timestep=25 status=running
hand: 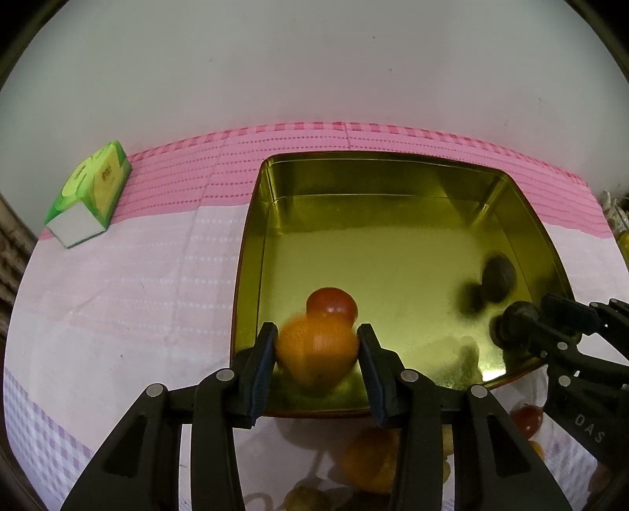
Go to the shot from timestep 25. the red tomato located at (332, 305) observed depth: 135 millimetres.
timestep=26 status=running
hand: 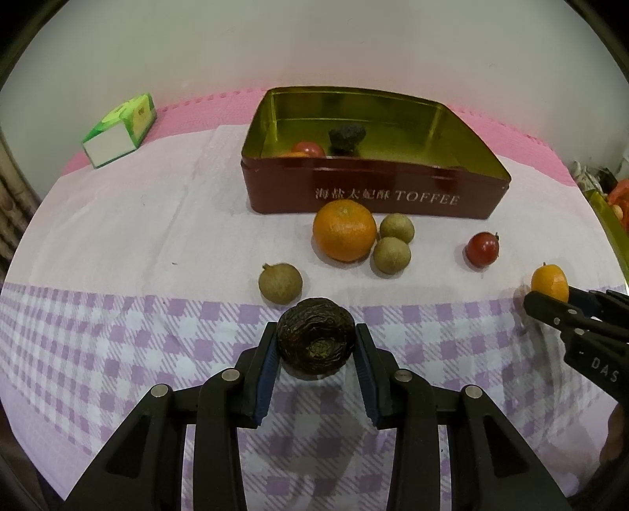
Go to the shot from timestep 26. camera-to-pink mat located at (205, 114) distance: 304 millimetres.
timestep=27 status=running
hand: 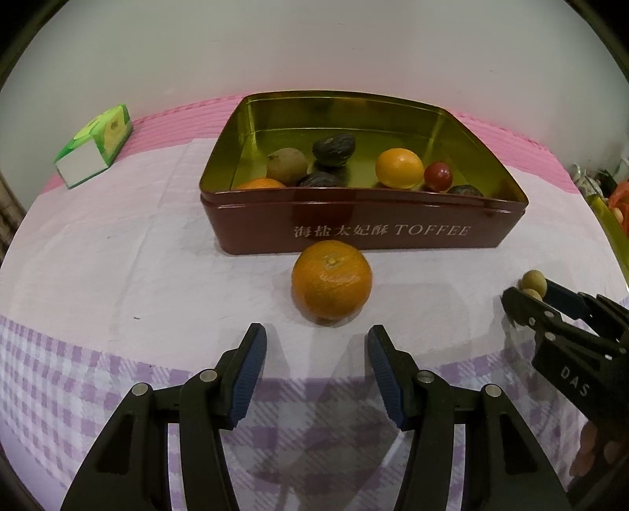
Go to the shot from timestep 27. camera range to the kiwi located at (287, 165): 138 millimetres.
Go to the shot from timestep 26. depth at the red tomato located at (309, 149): 195 millimetres.
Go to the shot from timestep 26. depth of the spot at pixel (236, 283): 156 millimetres.
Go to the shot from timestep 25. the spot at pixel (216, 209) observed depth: 214 millimetres.
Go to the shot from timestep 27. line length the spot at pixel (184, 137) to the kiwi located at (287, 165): 217 millimetres.
